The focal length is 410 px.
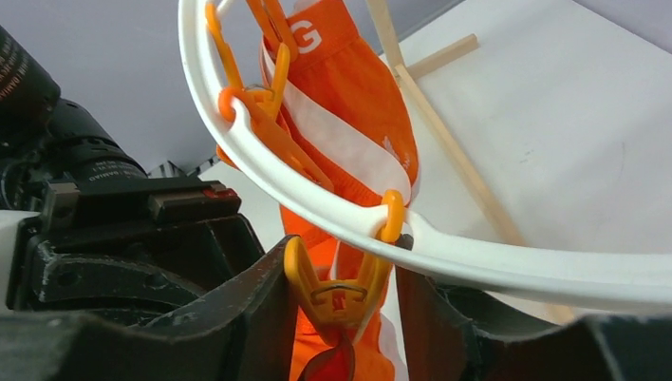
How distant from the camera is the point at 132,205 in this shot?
0.634 feet

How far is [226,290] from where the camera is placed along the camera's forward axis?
0.305 ft

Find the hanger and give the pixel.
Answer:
(520, 270)

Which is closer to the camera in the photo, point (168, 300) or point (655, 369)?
point (655, 369)

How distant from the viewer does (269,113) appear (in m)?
0.16

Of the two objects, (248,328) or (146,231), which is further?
(146,231)

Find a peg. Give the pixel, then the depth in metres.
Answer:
(335, 290), 0.131 metres

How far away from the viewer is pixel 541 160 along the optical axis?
0.53 m

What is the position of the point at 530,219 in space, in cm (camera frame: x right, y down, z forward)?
(24.2, 3.7, 50.0)

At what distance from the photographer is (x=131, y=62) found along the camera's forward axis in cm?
65.3

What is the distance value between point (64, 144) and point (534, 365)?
25.0 centimetres

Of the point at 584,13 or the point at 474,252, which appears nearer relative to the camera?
the point at 474,252

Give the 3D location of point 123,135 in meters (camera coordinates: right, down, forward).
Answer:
(-0.374, -0.097, 0.737)

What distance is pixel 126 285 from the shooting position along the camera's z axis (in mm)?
172

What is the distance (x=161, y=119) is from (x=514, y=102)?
0.59m

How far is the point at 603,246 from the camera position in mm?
455

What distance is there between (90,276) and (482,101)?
0.57m

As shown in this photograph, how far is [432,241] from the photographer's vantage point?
0.10 meters

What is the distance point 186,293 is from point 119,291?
2.6 cm
